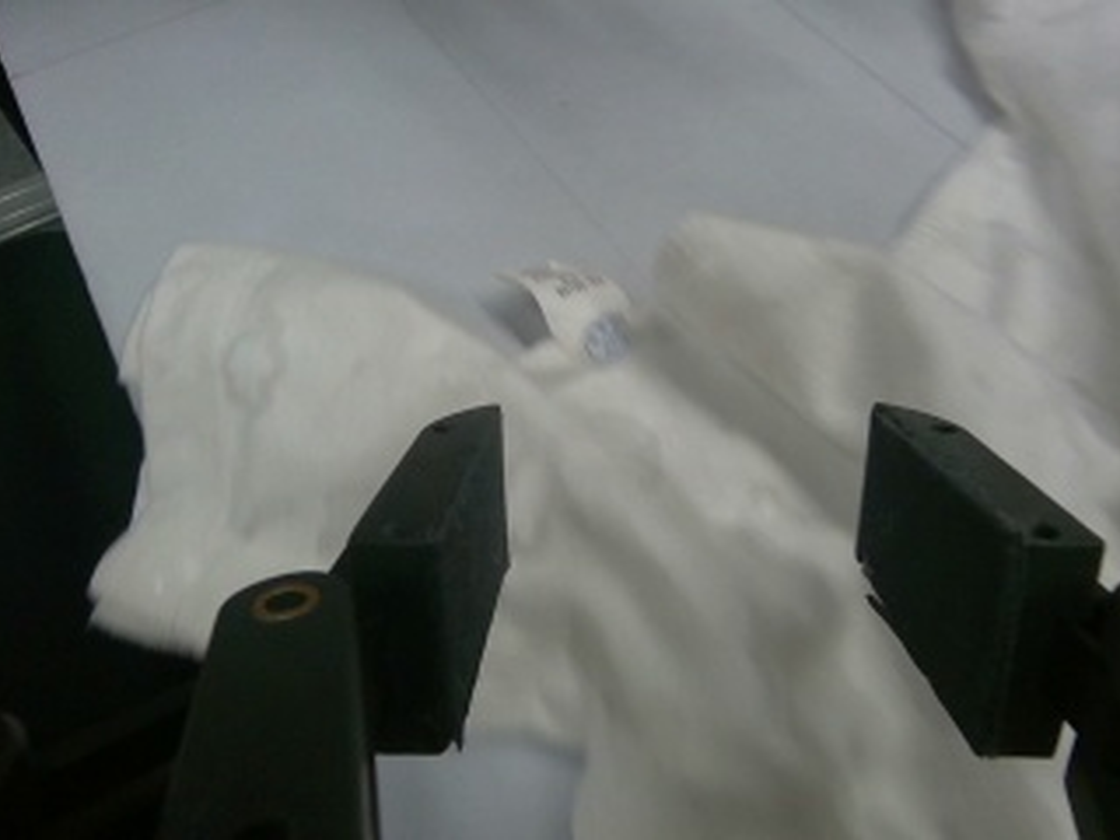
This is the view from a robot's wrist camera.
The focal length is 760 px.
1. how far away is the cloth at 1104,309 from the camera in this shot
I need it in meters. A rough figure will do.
0.17m
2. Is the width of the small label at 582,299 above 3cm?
No
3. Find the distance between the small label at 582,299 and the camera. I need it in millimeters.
172mm
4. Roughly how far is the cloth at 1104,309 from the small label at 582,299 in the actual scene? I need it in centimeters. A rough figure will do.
12cm
